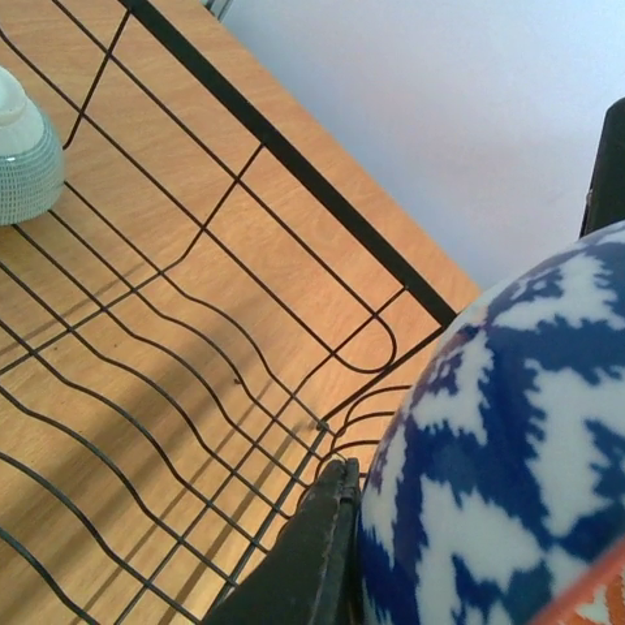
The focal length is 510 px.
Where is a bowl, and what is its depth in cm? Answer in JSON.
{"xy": [14, 150], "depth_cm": 29.8}
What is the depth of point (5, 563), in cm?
24.4
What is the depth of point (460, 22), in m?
0.665
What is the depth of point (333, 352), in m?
0.396
